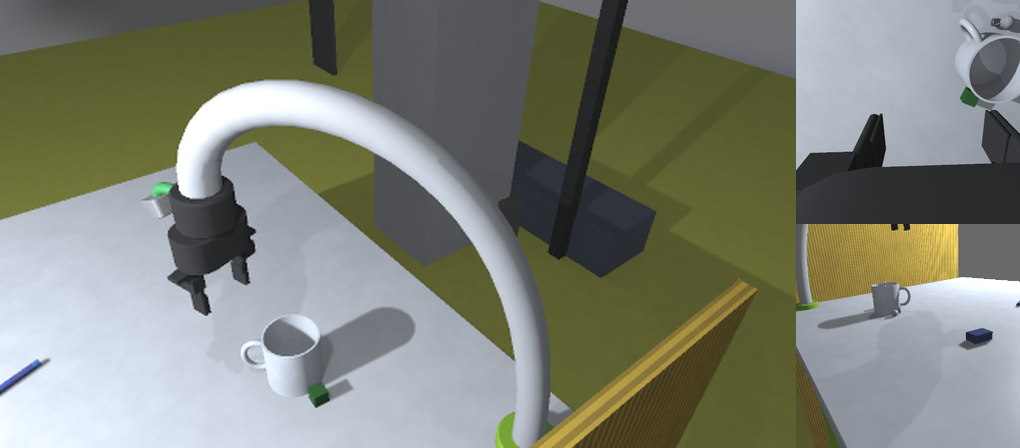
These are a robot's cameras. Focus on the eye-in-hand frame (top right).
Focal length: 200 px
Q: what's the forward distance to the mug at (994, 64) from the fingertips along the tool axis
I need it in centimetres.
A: Around 24.9 centimetres
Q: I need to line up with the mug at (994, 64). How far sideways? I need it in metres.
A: Right: 0.129 metres
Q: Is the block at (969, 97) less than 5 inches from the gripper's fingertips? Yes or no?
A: No
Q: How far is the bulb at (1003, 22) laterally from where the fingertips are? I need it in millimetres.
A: Right: 129 millimetres
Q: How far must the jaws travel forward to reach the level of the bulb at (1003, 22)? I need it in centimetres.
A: Around 23.6 centimetres
